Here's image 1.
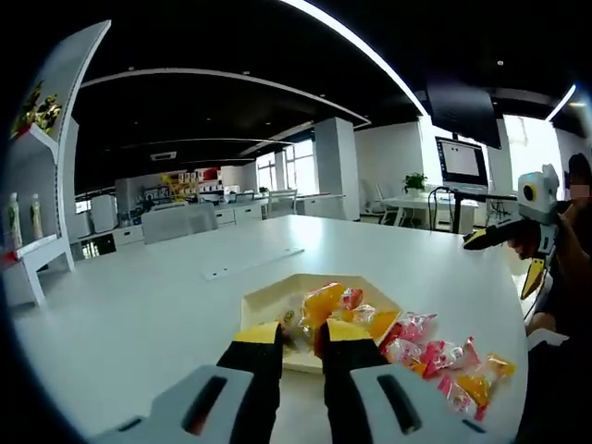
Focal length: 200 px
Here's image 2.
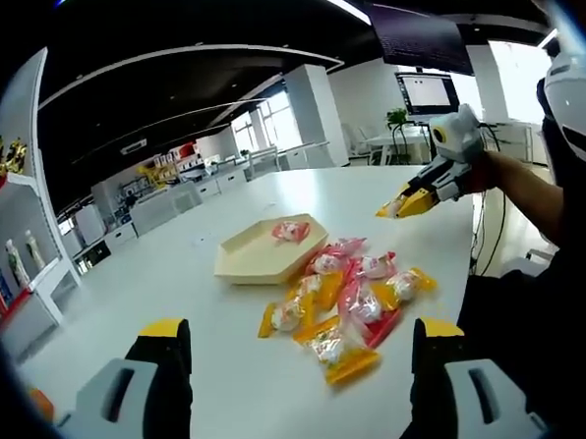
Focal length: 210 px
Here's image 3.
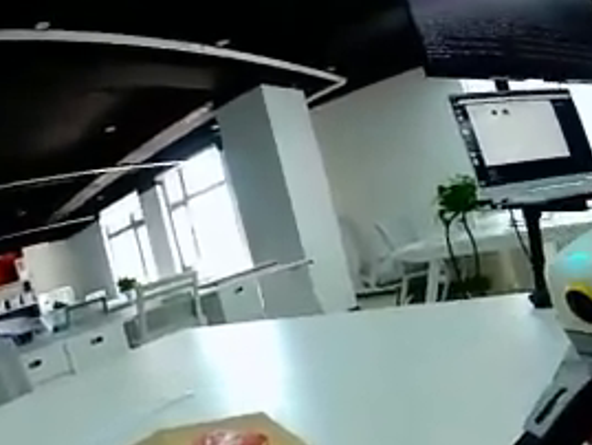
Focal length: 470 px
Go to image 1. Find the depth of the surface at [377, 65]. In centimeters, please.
About 180.4 centimetres
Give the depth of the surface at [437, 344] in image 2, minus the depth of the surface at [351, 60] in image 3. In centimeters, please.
-483.3 centimetres
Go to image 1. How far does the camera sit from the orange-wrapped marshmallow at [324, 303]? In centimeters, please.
About 10.2 centimetres
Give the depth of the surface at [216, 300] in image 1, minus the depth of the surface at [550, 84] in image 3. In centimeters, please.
-68.7 centimetres
